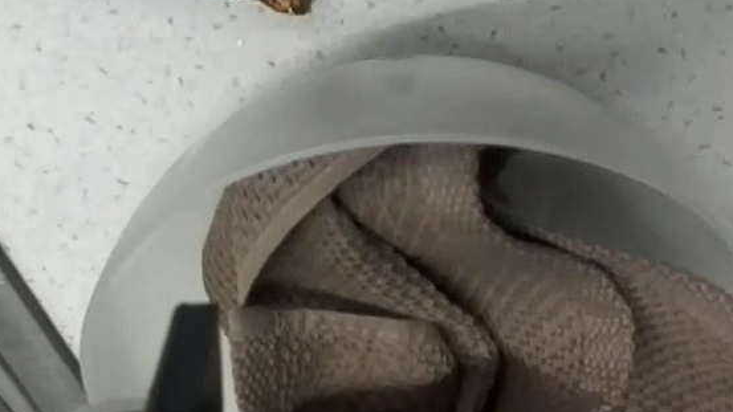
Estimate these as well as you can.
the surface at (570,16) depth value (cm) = 30.3
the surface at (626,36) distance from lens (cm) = 30.8
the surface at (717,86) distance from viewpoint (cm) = 32.1
